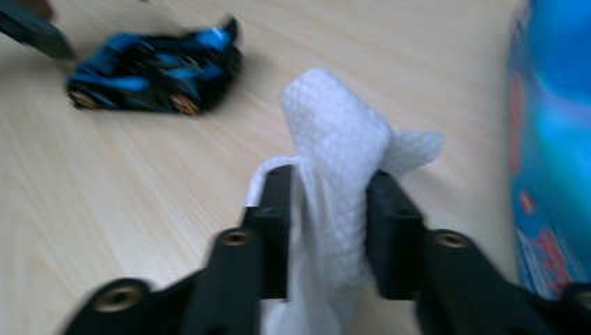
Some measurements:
**what is distance of the car @ (158, 66) to the camera
Answer in centimetres. Return JSON.**
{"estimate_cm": 20.3}

**Is the distance from the camera to the spot at (126, 244) smaller than the distance from the camera to the spot at (568, 274)? Return JSON.**
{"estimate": false}

**Now determine: the spot at (194, 25) or the wipe @ (338, 117), which is farther from the camera? Return JSON.**
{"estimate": "spot at (194, 25)"}

**What's the depth of the spot at (574, 78) in this frame in centimetres? Return JSON.**
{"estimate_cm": 10.6}

**Quick one: depth of the spot at (457, 98) in centimetres? Return JSON.**
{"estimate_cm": 17.6}

